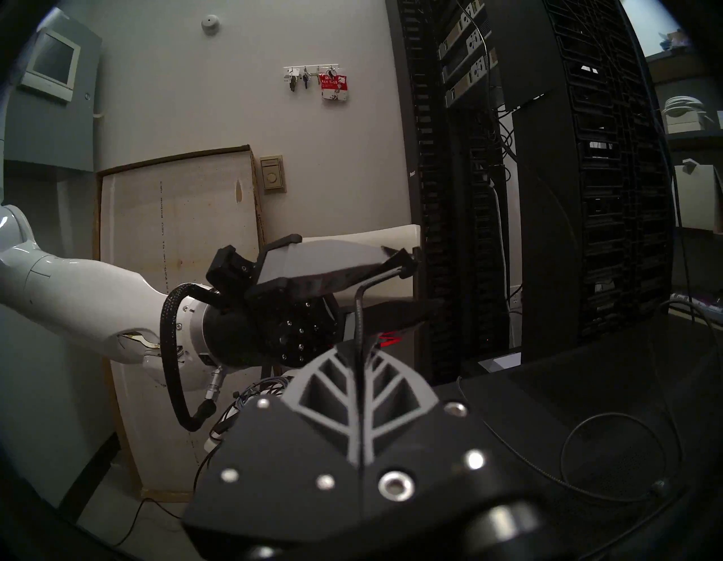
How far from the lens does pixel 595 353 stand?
1.129 feet

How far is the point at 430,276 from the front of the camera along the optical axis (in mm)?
1067

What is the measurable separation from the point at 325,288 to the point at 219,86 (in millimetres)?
1216

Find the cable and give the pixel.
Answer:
(357, 314)

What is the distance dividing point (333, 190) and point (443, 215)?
439 mm

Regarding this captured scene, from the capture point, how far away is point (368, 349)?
0.351ft

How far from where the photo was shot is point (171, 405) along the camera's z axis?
869mm

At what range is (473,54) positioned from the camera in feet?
2.190

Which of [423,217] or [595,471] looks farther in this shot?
[423,217]

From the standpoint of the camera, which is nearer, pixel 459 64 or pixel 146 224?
pixel 459 64

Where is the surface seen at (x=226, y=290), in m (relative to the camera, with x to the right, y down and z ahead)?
(-0.082, 0.010, 0.167)

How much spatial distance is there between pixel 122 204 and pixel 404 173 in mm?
1080

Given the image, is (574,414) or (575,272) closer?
(574,414)

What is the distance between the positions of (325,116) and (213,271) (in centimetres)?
106.7

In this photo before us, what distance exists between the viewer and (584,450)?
199 mm

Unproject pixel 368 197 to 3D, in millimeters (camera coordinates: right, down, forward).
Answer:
(42, -310, 1095)

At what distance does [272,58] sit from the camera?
969mm

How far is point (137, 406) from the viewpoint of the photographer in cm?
84.8
